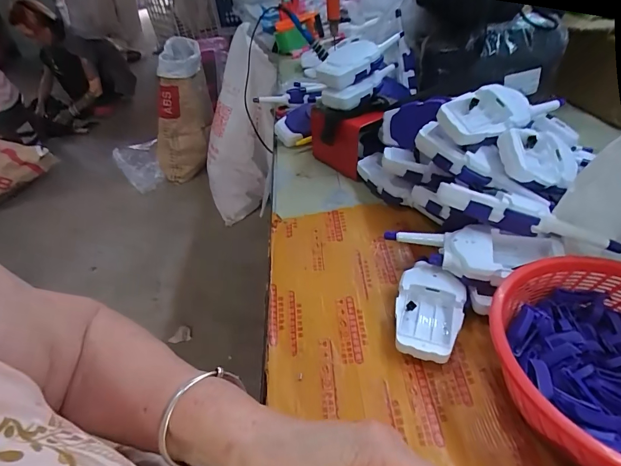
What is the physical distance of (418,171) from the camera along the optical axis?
483 mm

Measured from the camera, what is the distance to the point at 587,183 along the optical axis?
0.332 metres

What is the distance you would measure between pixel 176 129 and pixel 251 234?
576 mm

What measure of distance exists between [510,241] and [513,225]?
0.091 ft

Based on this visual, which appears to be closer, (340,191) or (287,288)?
(287,288)

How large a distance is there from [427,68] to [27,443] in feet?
2.418

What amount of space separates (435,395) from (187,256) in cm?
160.8

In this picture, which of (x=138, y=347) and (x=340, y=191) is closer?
(x=138, y=347)

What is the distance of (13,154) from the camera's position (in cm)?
153.8

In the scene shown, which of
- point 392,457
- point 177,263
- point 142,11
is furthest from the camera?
point 142,11

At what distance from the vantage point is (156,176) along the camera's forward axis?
1.789 meters

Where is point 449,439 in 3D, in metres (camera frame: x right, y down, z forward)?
(0.110, 0.164, 0.293)

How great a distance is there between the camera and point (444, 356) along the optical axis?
1.070 feet

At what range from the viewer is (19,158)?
1545 mm

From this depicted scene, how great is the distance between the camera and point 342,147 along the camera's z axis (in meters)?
0.586

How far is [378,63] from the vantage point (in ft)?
1.851

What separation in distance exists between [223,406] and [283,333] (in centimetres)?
16.0

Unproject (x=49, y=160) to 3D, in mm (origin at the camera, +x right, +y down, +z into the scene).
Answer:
(-1191, -332, 1690)

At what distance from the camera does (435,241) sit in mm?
393

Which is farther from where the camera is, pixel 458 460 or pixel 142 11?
pixel 142 11

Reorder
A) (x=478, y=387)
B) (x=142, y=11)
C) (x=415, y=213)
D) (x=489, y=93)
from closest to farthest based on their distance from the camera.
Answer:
(x=478, y=387), (x=489, y=93), (x=415, y=213), (x=142, y=11)

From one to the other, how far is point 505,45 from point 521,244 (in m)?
0.367

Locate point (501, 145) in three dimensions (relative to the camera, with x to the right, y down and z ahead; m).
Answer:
(0.197, -0.090, 0.380)
